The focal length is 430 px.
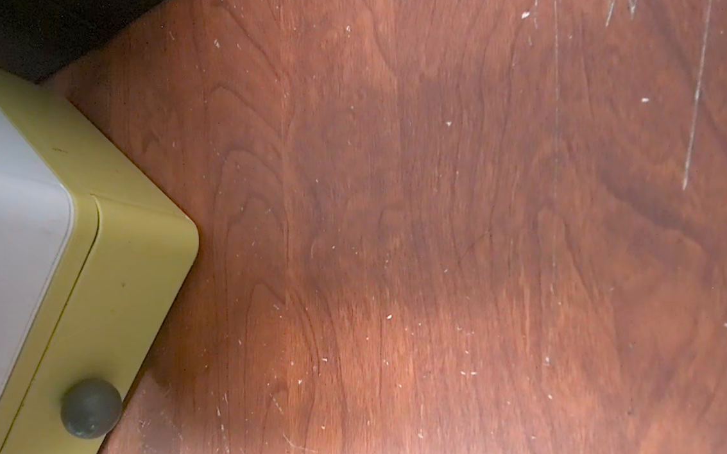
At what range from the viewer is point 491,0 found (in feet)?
0.626

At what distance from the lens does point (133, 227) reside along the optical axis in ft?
0.654

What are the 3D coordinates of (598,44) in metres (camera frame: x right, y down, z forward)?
(0.085, -0.061, 0.171)

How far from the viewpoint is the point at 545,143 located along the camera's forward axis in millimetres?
173

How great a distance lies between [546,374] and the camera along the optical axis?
0.158 m

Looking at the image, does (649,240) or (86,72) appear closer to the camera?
(649,240)

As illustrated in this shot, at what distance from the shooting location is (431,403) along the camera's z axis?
0.567 ft

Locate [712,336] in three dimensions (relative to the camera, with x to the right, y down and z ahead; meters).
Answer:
(0.110, 0.033, 0.141)

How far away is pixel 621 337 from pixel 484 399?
0.051 m

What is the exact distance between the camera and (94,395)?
21.0 cm

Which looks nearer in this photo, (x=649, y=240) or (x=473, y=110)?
(x=649, y=240)

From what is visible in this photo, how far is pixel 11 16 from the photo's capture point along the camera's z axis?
0.265m

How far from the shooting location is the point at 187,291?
0.239 metres

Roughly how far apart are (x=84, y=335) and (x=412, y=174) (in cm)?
17.2

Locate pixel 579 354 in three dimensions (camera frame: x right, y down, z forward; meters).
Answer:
(0.076, 0.043, 0.155)

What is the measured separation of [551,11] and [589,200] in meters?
0.071

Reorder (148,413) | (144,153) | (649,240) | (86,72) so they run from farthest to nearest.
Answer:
(86,72) > (144,153) > (148,413) > (649,240)

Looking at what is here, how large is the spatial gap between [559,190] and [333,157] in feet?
0.329

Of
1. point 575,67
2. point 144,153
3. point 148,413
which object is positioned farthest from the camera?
point 144,153

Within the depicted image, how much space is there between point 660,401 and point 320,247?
0.142 metres

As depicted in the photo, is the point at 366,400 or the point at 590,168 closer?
the point at 590,168

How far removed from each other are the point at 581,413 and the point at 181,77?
0.264 m

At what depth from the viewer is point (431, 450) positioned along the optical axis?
6.67 inches
